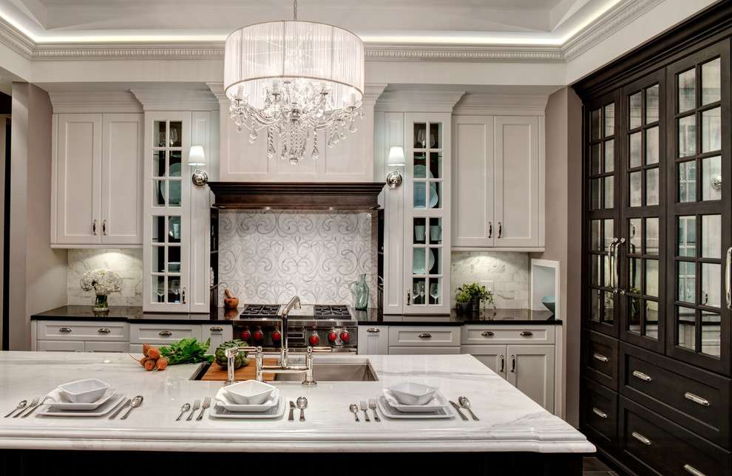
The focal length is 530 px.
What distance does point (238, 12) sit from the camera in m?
3.70

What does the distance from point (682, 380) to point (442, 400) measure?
164 cm

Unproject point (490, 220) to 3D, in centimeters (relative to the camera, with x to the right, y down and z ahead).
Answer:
(97, -13, 409)

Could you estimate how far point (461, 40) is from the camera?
3797 millimetres

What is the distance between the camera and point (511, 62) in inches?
150

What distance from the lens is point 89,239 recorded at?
4.05m

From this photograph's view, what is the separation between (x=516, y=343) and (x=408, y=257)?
1.00 m

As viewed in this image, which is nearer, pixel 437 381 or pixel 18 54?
pixel 437 381

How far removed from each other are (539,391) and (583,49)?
2.43 m

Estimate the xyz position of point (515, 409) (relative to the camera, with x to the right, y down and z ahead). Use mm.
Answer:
(534, 613, 1876)

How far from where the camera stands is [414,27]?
12.3 ft

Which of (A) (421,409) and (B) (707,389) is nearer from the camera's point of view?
(A) (421,409)

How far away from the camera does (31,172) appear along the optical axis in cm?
385

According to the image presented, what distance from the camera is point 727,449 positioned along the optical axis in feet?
7.95

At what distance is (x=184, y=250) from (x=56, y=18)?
1854 mm

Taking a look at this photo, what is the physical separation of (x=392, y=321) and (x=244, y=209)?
1.35 m

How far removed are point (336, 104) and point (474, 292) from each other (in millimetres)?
2169

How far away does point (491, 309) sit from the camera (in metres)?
4.32

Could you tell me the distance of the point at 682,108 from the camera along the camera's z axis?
9.15 ft

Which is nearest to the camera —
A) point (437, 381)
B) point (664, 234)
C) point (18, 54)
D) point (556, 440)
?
point (556, 440)

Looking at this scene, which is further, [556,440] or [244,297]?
[244,297]

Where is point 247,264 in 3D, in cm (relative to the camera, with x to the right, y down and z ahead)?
(-96, 21, 428)

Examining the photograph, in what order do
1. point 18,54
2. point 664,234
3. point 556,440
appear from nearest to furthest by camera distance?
point 556,440 < point 664,234 < point 18,54
